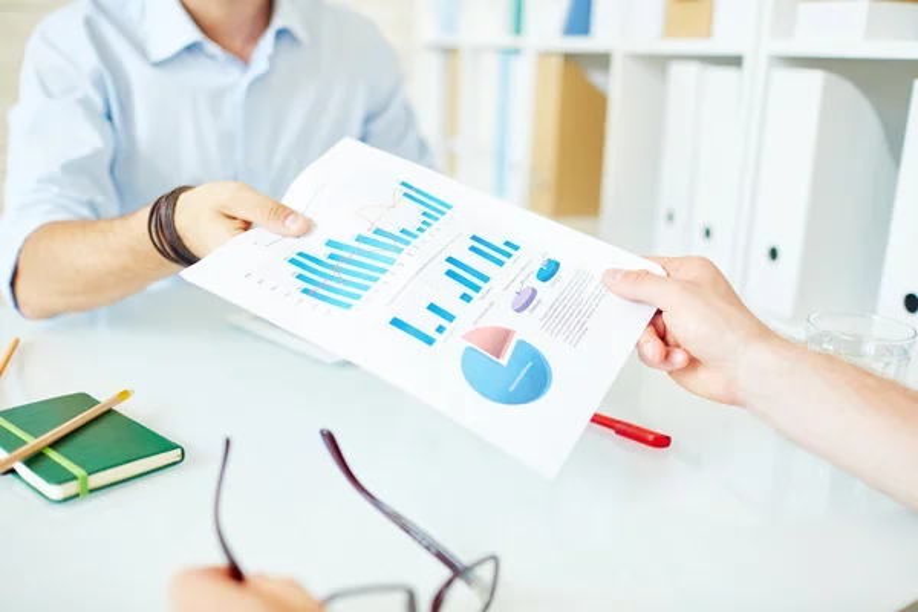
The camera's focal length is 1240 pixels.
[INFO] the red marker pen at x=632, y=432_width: 0.011 m
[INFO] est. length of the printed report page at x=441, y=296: 0.285 m
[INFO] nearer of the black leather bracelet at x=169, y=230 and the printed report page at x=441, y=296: the printed report page
